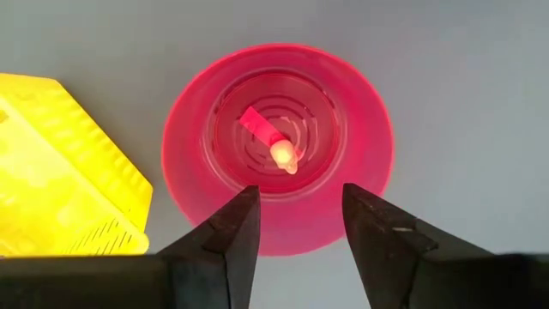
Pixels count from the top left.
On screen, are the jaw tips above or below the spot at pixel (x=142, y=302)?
above

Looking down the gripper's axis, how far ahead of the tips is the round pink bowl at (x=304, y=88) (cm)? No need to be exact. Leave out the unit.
8

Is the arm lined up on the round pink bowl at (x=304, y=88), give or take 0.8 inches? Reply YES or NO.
NO

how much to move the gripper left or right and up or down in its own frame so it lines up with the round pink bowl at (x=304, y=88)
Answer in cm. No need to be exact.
right 1 / up 3

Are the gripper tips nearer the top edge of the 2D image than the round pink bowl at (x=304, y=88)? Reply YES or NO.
NO

